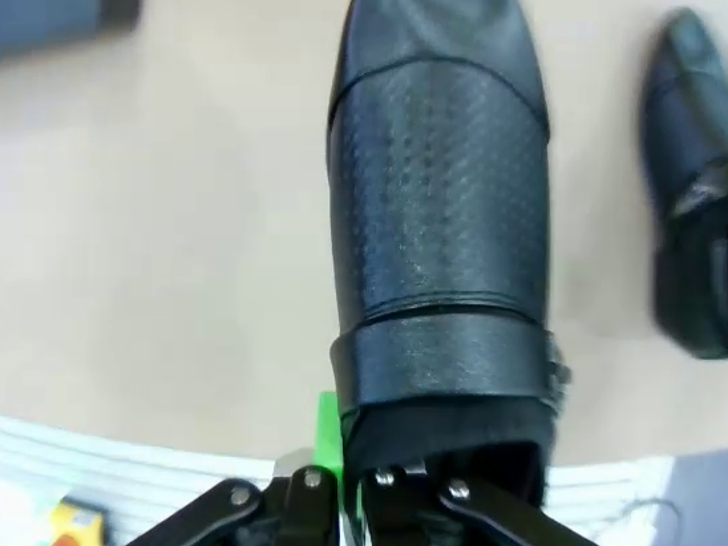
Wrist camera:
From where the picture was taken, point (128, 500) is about 534 mm away.
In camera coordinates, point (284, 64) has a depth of 325 mm.
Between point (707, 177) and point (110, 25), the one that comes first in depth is point (707, 177).
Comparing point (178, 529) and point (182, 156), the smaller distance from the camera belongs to point (178, 529).
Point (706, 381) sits 356 mm from the camera.
